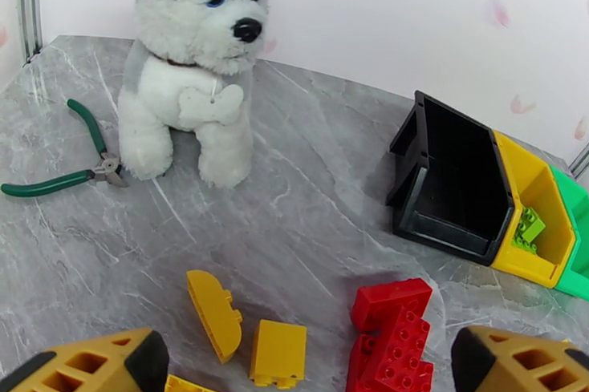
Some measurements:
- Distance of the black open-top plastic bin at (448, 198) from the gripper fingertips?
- ~346 millimetres
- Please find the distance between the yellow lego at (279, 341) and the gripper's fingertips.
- ~125 millimetres
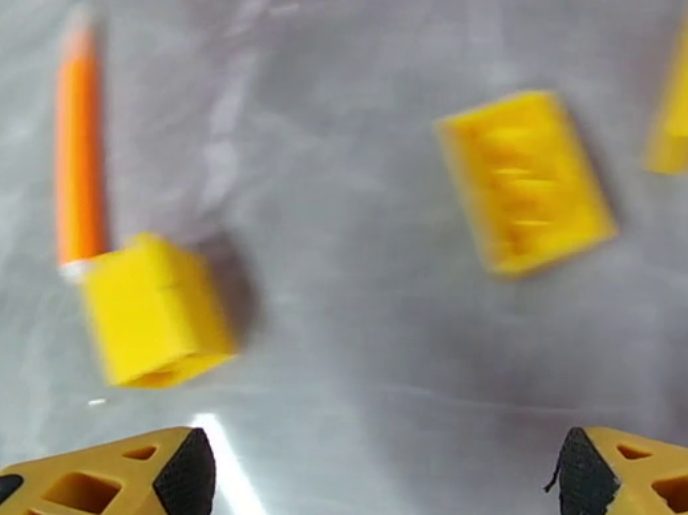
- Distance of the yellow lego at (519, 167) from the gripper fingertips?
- ~93 millimetres
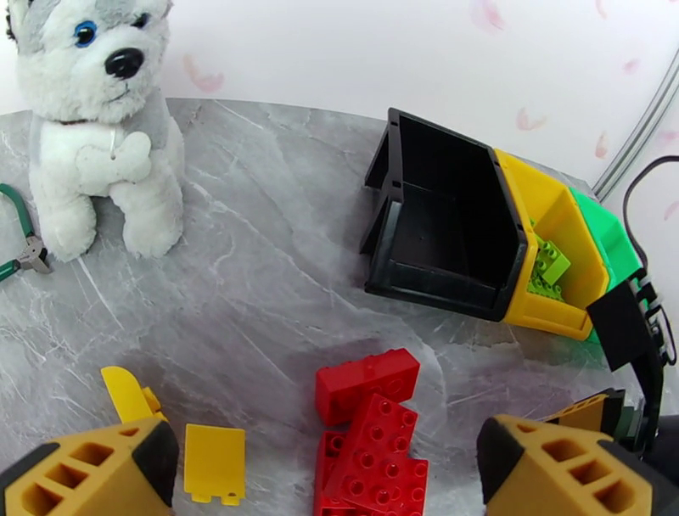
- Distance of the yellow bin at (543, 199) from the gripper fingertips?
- ~389 millimetres
